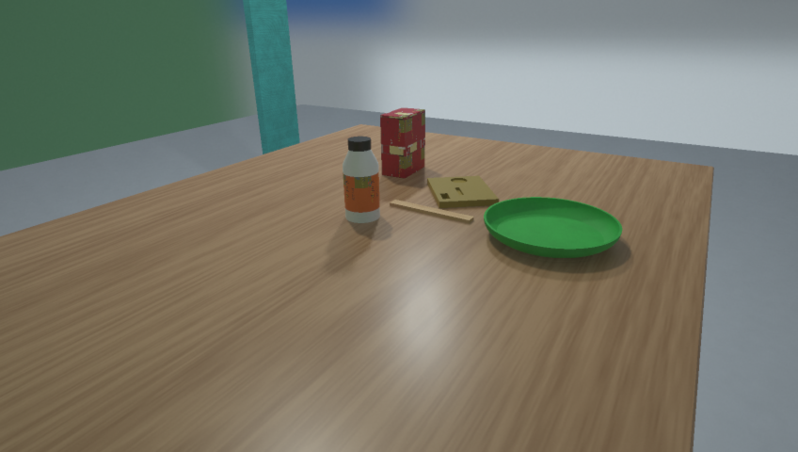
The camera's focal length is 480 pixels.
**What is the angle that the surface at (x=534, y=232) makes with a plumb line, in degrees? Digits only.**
90

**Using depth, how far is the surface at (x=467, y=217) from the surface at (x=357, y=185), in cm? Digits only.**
15.1

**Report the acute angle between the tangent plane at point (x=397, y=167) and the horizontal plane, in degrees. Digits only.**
90

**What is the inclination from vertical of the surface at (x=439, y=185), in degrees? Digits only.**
90

